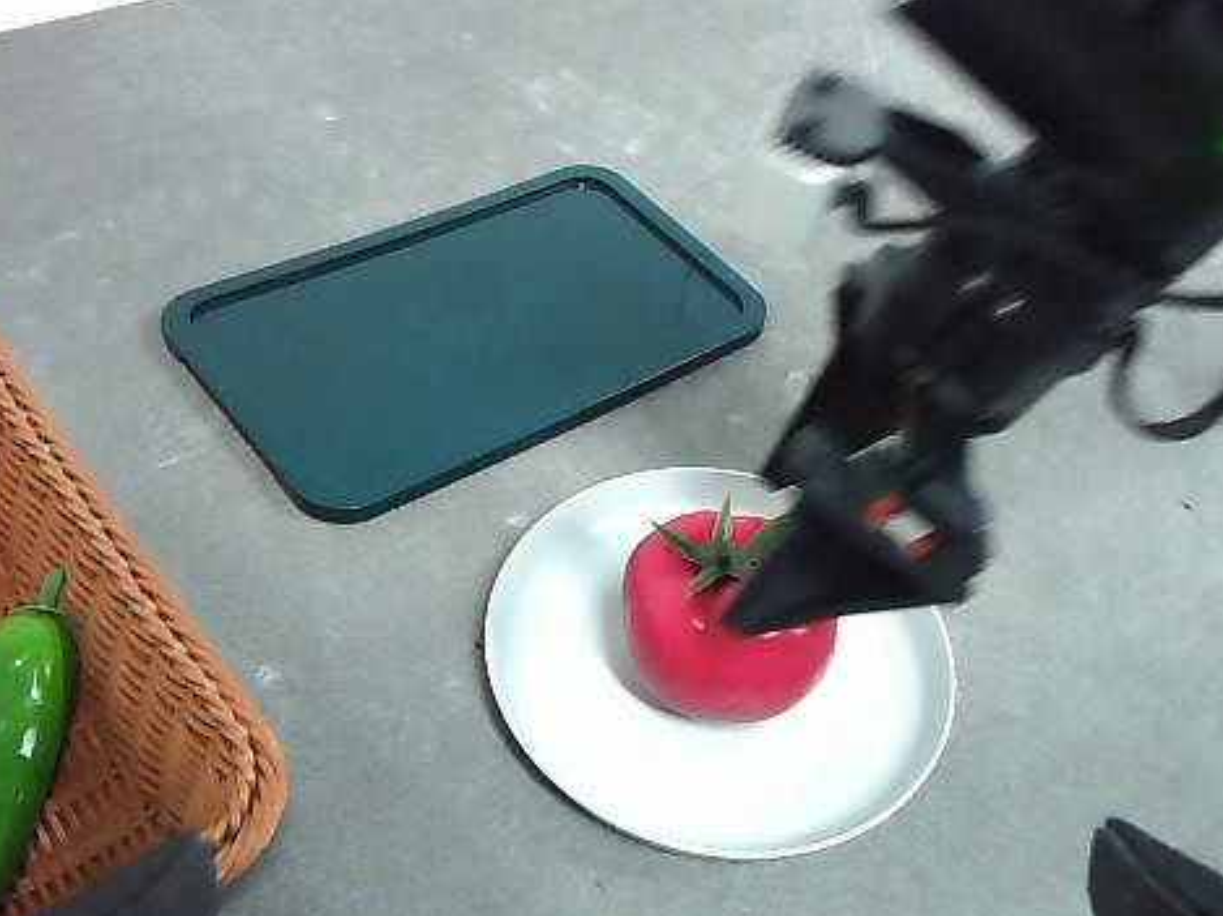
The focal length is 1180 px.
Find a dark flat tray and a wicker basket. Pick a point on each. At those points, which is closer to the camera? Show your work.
Dark flat tray: at (457, 327), depth ≈ 58.4 cm
Wicker basket: at (118, 705), depth ≈ 40.3 cm
Depths: 40.3 < 58.4
Answer: wicker basket
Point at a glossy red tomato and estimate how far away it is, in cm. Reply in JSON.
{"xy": [715, 630], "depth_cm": 43.4}
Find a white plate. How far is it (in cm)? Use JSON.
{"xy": [588, 705], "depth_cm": 45.9}
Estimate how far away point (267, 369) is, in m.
0.547
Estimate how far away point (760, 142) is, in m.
0.736
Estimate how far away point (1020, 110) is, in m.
0.309
